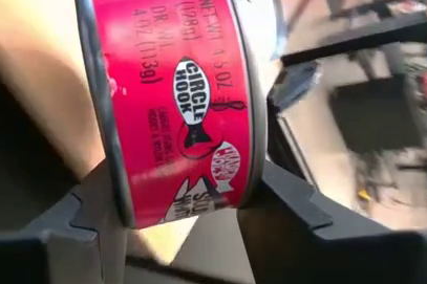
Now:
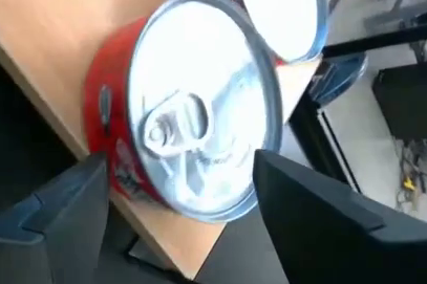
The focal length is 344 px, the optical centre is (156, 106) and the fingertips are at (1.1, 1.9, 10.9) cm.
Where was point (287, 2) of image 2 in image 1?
[252, 13]
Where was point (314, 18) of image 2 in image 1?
[273, 25]
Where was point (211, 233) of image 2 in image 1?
[188, 221]
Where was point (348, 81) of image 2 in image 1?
[306, 88]
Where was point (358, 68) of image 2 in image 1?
[313, 75]
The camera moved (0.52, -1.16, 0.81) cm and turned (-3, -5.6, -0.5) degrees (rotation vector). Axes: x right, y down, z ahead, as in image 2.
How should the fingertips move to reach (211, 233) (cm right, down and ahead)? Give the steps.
In image 1: (188, 221)
Lens distortion: small
Corrected for the turn = (188, 221) rotated by (3, 5.6, 0.5) degrees = (221, 203)
Parallax in y = 203 - 233 = -30 px
Pixels from centre = 203 - 106 = 97 px
Depth = (focal length * move down - pixels from centre * move ahead) / parallax = (344 * (-1.16) - 97 * 0.81) / (-30) = (-399.04 - 78.57) / (-30) = -477.61 / (-30) = 15.9 cm
Right of the camera = (x - centre x) * depth / focal length = (211 - 156) * 15.9 / 344 = 2.5 cm
Down from the camera = (y - centre y) * depth / focal length = (233 - 106) * 15.9 / 344 = 5.9 cm
From the fingertips = (right, down, depth) - fingertips = (2.5, 5.9, 15.9) - (1.1, 1.9, 10.9) = (1.4, 4.0, 5.0) cm
Between the fingers? no
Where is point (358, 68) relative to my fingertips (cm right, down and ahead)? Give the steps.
In image 1: (313, 75)
Lens distortion: small
Corrected for the turn = (313, 75) rotated by (3, 5.6, 0.5) degrees = (357, 56)
Parallax in y = 56 - 68 = -12 px
Pixels from centre = 56 - 106 = -50 px
Depth = (focal length * move down - pixels from centre * move ahead) / parallax = (344 * (-1.16) - (-50) * 0.81) / (-12) = (-399.04 - (-40.5)) / (-12) = -358.54 / (-12) = 29.9 cm
Right of the camera = (x - centre x) * depth / focal length = (358 - 156) * 29.9 / 344 = 17.6 cm
Down from the camera = (y - centre y) * depth / focal length = (68 - 106) * 29.9 / 344 = -3.3 cm
From the fingertips = (right, down, depth) - fingertips = (17.6, -3.3, 29.9) - (1.1, 1.9, 10.9) = (16.5, -5.2, 19.0) cm
Between the fingers? no
